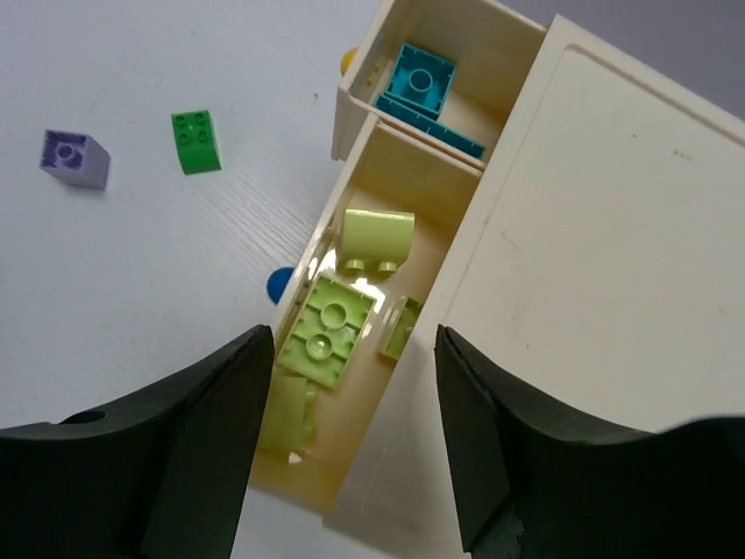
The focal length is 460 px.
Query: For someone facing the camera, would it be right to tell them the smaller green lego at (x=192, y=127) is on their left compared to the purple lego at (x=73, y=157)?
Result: yes
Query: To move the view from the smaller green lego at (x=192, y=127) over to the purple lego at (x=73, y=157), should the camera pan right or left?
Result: left
